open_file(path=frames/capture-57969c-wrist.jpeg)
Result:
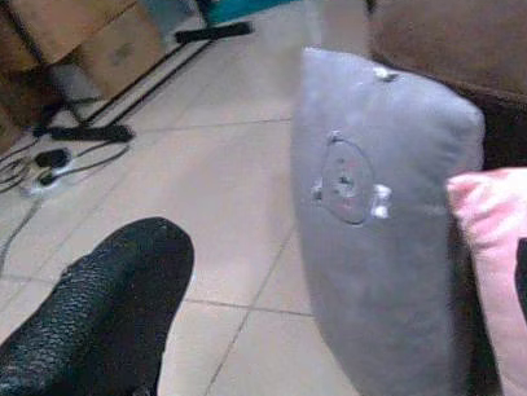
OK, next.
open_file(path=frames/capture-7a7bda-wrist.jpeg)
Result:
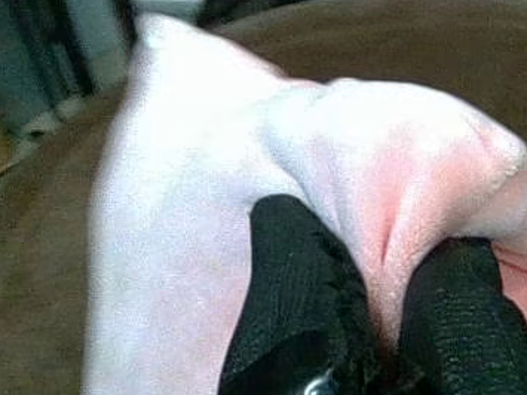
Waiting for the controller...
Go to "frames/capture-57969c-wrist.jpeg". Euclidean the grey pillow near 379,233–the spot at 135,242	373 mm.
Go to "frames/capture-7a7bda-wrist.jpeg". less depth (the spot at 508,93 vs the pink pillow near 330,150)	The pink pillow near 330,150.
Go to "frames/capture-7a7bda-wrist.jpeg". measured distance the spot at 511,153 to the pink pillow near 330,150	27 mm.
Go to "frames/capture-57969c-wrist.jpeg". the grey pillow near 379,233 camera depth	437 mm.
